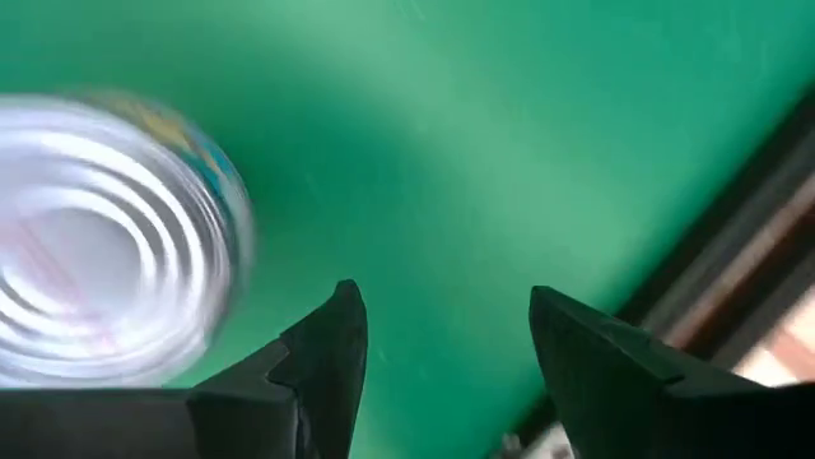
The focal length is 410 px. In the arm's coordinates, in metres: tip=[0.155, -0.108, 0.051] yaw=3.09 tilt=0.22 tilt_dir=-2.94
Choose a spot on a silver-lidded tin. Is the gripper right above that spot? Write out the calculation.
Silver-lidded tin: at (108, 242)
Where the gripper would land: (411, 238)
Error right in the image ≈ -0.083 m
Error up in the image ≈ 0.018 m
Image right, in the arm's axes = (cos(yaw), sin(yaw)) = (cos(3.09), sin(3.09)) = (-0.999, 0.052)
Image up, in the arm's axes = (-sin(yaw), cos(yaw)) = (-0.052, -0.999)
Move = error right * image right + error up * image up = -0.083 * (-0.999, 0.052) + 0.018 * (-0.052, -0.999) = (0.082, -0.022) m
Target = tip + move = (0.155, -0.108) + (0.082, -0.022) = (0.237, -0.130) m
Distance to move = sqrt(0.082^2 + (-0.022)^2) = 0.085 m
Lined up (within 0.02 m)? 0.085 >= 0.02, so no
